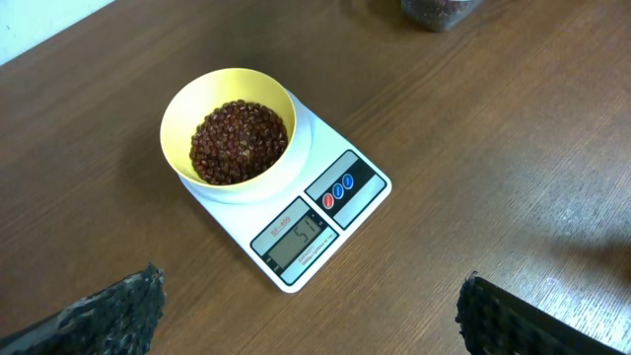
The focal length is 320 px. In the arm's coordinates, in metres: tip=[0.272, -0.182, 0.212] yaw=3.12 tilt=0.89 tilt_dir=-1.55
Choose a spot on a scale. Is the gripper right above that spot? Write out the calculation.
Scale: pixel (290, 228)
Where the gripper would land: (325, 314)
Offset right in the picture ≈ -0.033 m
Offset up in the picture ≈ 0.075 m
Picture right, in the arm's axes = (cos(yaw), sin(yaw)) = (cos(3.12), sin(3.12)) = (-1.000, 0.022)
Picture up, in the arm's axes = (-sin(yaw), cos(yaw)) = (-0.022, -1.000)
Move = offset right · picture right + offset up · picture up = -0.033 · (-1.000, 0.022) + 0.075 · (-0.022, -1.000) = (0.031, -0.076) m
Target = tip + move = (0.272, -0.182) + (0.031, -0.076) = (0.303, -0.258) m
Length of the move = √(0.031² + (-0.076)²) = 0.082 m
Lined up (within 0.02 m)? 0.082 ≥ 0.02, so no
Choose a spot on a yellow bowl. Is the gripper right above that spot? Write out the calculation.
Yellow bowl: pixel (227, 85)
Where the gripper would land: (325, 314)
Offset right in the picture ≈ -0.095 m
Offset up in the picture ≈ 0.206 m
Picture right, in the arm's axes = (cos(yaw), sin(yaw)) = (cos(3.12), sin(3.12)) = (-1.000, 0.022)
Picture up, in the arm's axes = (-sin(yaw), cos(yaw)) = (-0.022, -1.000)
Move = offset right · picture right + offset up · picture up = -0.095 · (-1.000, 0.022) + 0.206 · (-0.022, -1.000) = (0.090, -0.208) m
Target = tip + move = (0.272, -0.182) + (0.090, -0.208) = (0.362, -0.390) m
Length of the move = √(0.090² + (-0.208)²) = 0.227 m
Lined up (within 0.02 m)? 0.227 ≥ 0.02, so no
